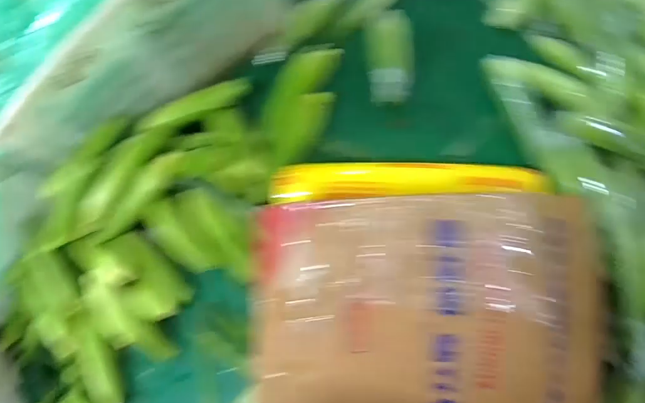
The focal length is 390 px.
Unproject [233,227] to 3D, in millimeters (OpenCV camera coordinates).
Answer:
(-158, 45, 672)

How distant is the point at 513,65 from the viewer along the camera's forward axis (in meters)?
0.634

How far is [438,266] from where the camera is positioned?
415 mm

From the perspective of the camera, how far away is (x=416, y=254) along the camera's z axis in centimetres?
42.5

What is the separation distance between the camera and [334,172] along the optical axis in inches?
24.19

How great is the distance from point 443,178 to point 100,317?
66.4 centimetres

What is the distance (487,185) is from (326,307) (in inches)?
12.52

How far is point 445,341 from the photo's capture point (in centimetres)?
39.0

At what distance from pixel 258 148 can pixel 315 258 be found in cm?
32.5

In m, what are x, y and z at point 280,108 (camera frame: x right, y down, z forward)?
(-0.077, -0.180, 0.725)

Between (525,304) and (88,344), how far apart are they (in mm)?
751

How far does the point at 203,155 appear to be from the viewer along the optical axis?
0.687 meters

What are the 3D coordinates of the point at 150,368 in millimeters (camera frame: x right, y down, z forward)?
(-323, 310, 624)

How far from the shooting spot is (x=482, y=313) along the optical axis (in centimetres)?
38.6

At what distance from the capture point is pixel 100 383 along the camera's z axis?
605mm

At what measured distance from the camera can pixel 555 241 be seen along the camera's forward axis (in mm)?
396

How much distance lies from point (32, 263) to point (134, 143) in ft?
1.113

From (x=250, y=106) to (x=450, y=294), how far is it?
0.513 metres
